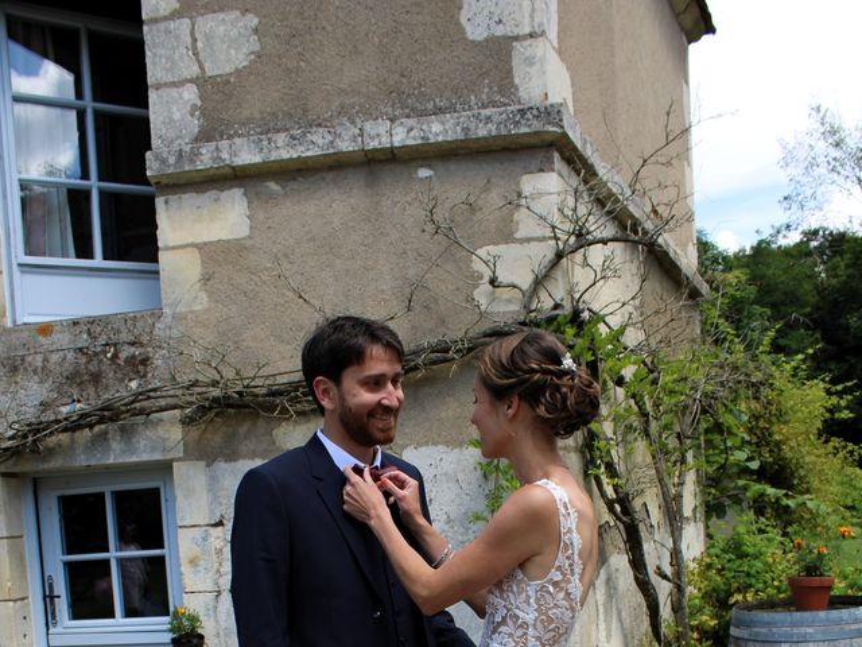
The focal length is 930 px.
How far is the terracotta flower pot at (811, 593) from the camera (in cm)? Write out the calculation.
Opposite edges: (788, 582), (834, 582)
Actual size ≈ 20.0 cm
Apparent size = 834 - 788 = 46 px
Depth = focal length · actual size / apparent size = 930 · 20.0 / 46 = 404.3 cm
